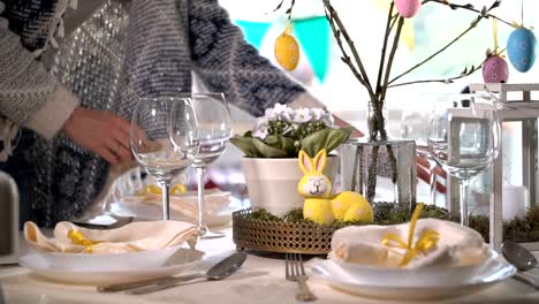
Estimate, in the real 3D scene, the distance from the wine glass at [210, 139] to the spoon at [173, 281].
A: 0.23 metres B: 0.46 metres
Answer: B
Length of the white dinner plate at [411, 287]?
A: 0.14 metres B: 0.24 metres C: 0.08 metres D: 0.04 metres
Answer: B
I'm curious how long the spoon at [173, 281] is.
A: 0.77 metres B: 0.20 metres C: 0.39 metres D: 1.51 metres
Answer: B
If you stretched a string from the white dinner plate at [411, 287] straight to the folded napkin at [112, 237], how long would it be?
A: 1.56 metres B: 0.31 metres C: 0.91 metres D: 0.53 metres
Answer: D
